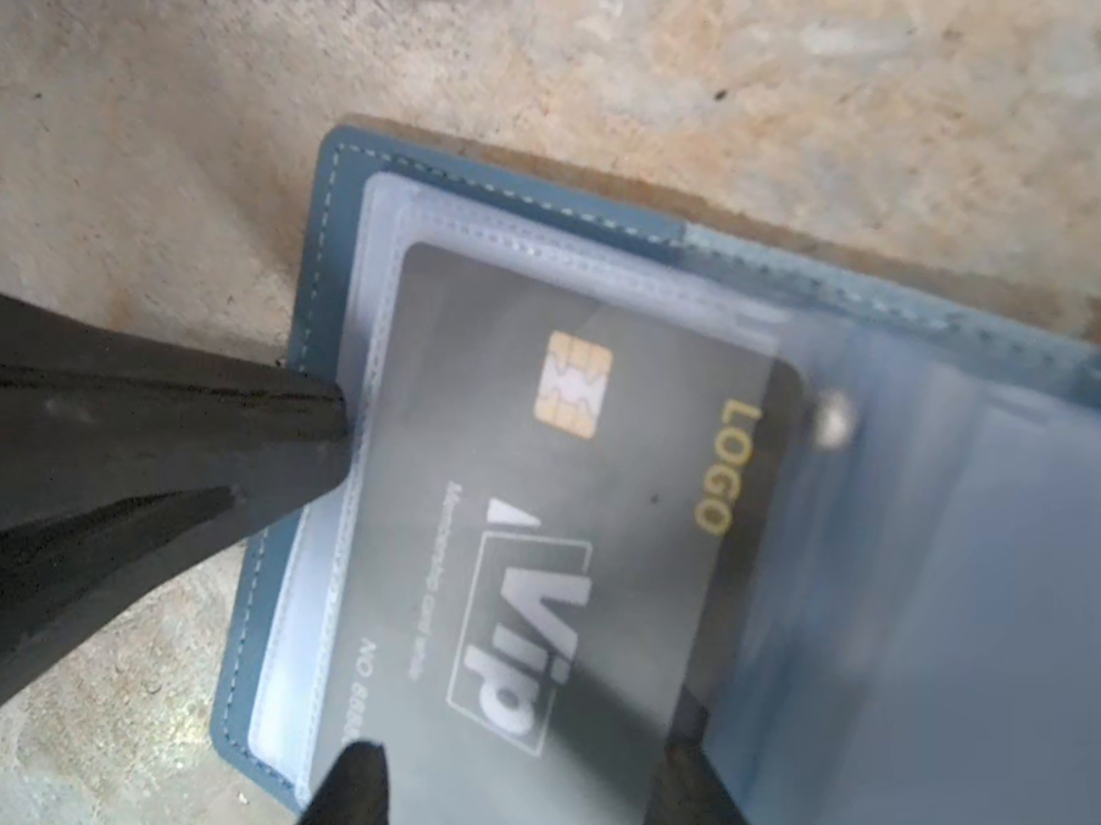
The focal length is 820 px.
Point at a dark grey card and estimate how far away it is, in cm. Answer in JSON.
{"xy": [574, 433], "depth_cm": 10.3}
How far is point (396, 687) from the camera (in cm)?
12.0
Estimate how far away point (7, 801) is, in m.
0.189
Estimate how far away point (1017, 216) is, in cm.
8.8
